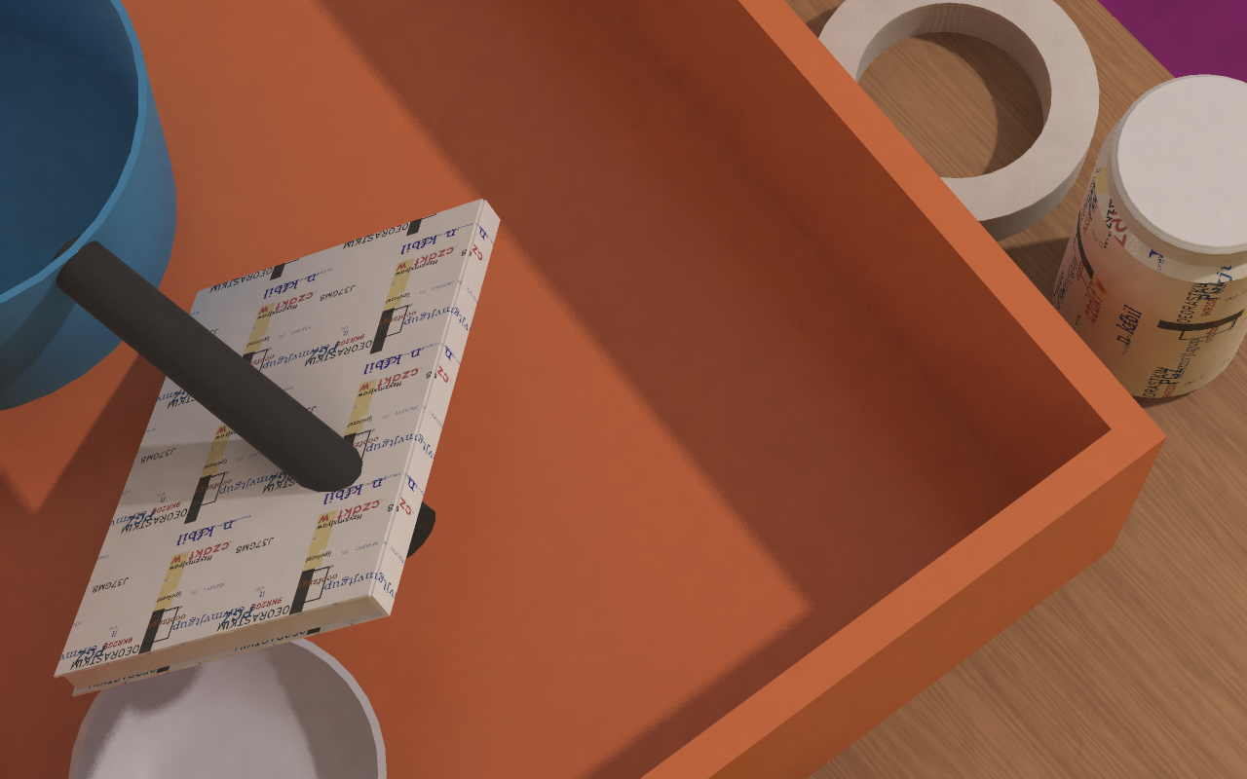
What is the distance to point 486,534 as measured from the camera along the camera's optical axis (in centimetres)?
110.5

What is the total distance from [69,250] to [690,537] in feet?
0.821

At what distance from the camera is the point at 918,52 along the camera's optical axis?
118.2 cm

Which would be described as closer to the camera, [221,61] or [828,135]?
[828,135]

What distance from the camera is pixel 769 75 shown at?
42.28 inches

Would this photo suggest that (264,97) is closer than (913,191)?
No

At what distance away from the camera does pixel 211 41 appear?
1.180 m

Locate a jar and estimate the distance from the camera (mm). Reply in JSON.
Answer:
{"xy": [1164, 240], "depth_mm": 1006}

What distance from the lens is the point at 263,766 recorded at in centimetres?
106.9

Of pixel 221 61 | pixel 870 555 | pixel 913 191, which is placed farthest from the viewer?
pixel 221 61

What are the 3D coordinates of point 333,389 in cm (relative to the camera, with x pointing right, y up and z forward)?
(-10.0, 0.0, 103.0)

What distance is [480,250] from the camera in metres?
1.055

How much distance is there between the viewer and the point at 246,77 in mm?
1174

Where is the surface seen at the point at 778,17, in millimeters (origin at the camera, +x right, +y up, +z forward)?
(55, 132, 1052)

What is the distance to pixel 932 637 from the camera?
1.011 meters

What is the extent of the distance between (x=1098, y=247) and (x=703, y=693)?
21.5 centimetres

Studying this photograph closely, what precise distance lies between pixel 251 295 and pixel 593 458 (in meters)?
0.141

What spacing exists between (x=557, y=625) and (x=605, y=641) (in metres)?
0.019
